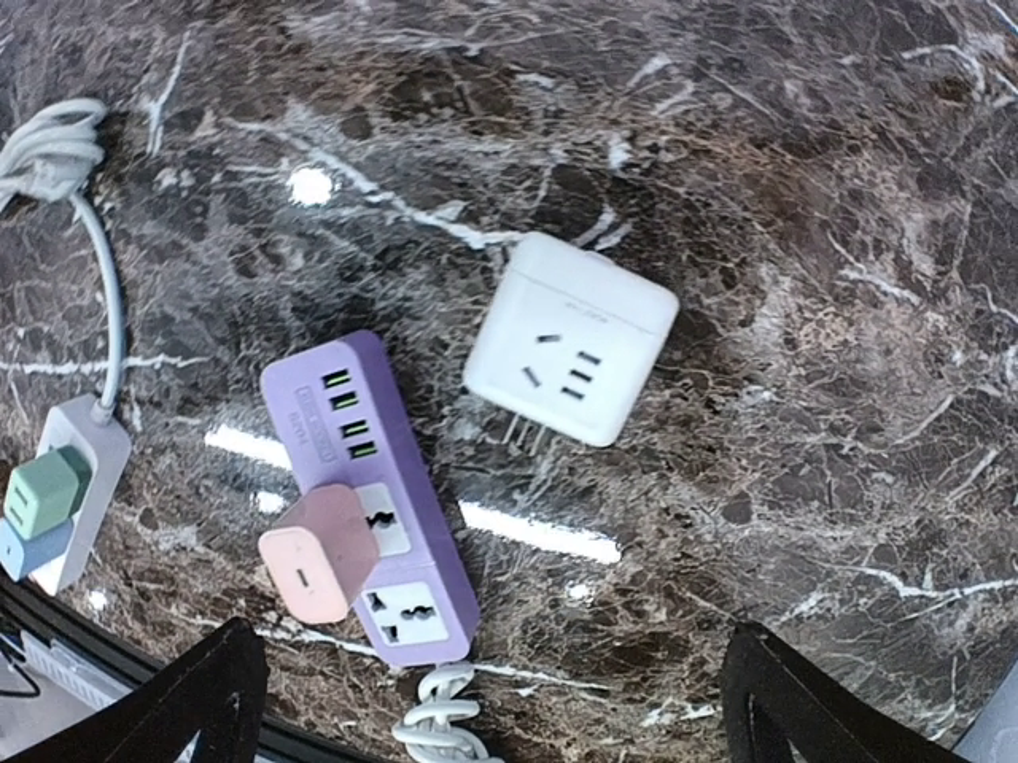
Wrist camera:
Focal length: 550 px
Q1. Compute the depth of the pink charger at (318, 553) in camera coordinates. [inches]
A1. 7.2 in

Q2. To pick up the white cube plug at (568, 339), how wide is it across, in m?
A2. 0.056 m

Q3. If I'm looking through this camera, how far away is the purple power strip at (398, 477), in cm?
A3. 21.9 cm

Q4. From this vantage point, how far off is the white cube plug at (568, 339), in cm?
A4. 17.1 cm

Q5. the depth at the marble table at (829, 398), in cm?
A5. 21.8 cm

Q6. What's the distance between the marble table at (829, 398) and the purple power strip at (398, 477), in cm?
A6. 19.6 cm

